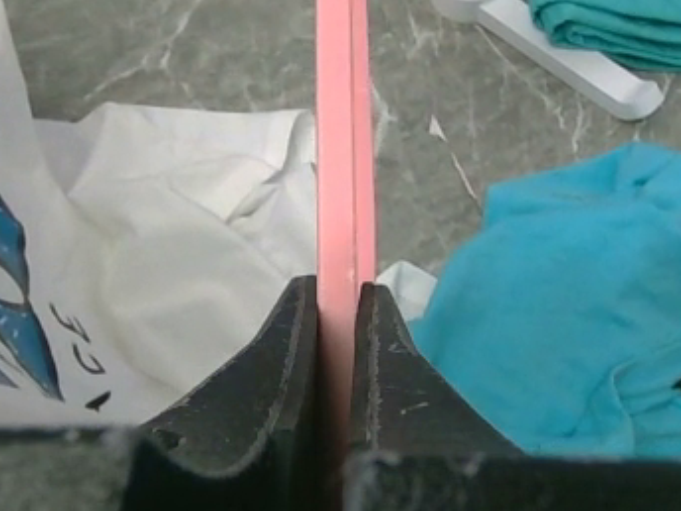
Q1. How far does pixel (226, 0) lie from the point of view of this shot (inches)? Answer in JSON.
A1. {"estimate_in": 25.4}

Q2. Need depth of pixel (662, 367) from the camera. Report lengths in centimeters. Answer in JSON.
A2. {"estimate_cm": 43.7}

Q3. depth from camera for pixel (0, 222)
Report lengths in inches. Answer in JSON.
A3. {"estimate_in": 16.4}

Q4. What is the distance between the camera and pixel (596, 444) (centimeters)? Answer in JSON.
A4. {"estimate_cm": 41.4}

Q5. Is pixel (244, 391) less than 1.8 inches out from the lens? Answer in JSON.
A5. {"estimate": false}

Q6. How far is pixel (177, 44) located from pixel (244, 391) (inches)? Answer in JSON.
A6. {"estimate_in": 22.6}

